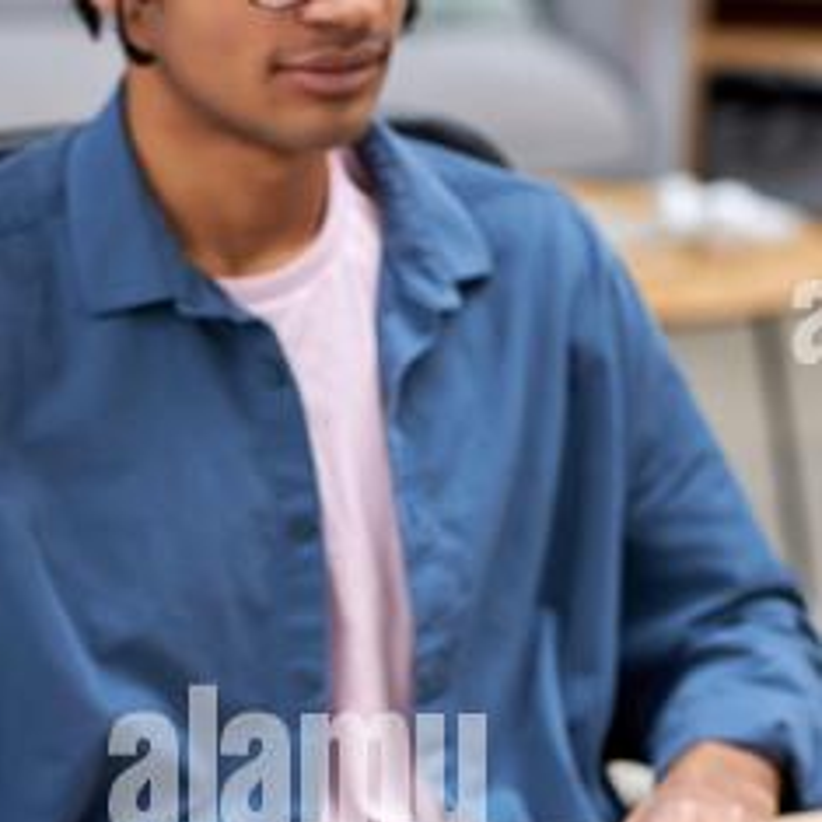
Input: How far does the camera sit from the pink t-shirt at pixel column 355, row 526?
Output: 2.38 metres.
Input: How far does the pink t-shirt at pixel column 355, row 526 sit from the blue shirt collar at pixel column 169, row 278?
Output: 0.20 metres.
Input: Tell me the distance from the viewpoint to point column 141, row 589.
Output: 2.30 metres.
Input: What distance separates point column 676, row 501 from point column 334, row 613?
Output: 0.23 metres.
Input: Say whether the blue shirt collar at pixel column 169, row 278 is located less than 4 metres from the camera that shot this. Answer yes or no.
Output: Yes.
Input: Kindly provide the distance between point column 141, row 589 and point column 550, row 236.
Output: 0.35 metres.
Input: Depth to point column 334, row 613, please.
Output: 2.38 metres.
